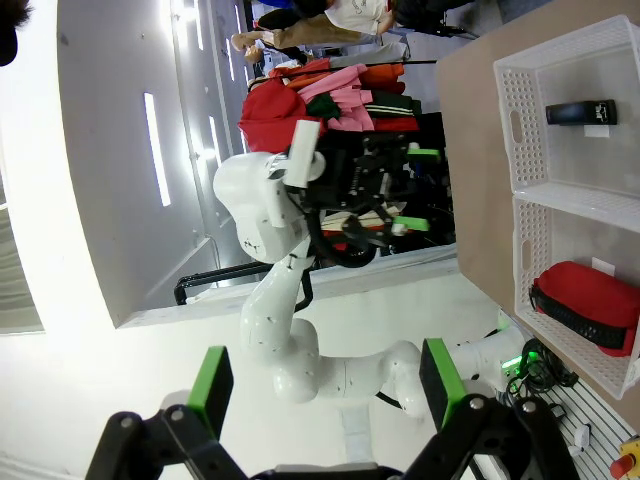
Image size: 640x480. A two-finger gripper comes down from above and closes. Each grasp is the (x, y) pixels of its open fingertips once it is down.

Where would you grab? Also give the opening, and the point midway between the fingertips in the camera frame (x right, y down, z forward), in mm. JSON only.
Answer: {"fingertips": [[581, 95], [586, 131]], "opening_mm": 50, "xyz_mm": [352, -178, 370]}

